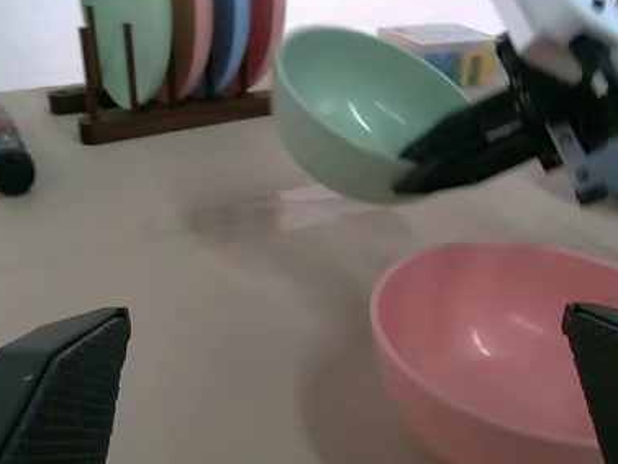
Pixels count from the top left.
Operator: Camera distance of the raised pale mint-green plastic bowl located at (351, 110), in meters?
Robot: 0.425 meters
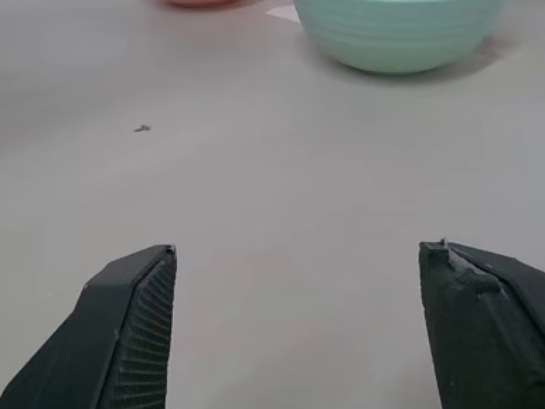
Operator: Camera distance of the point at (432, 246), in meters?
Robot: 0.101 meters
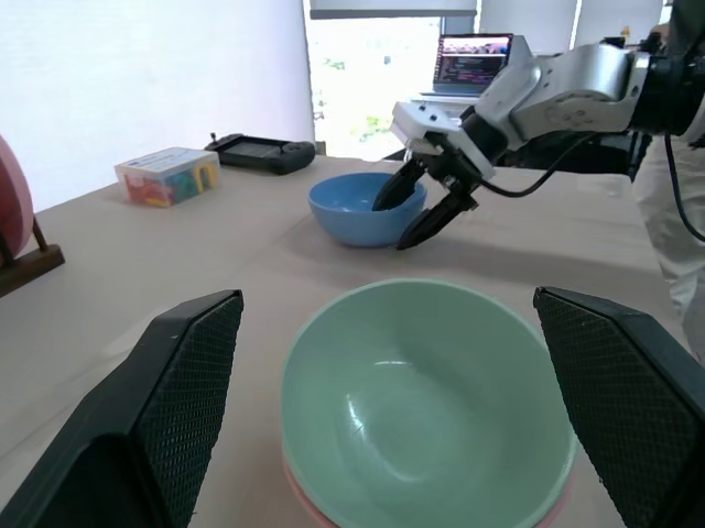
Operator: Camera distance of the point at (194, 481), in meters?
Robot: 0.072 meters
